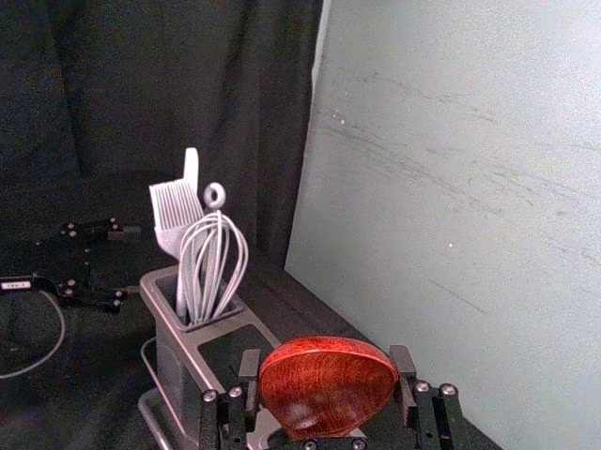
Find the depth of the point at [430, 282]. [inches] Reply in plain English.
Close to 29.8 inches.
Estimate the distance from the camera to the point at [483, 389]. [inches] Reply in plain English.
Maybe 28.7 inches.
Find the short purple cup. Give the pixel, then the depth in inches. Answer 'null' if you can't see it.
null
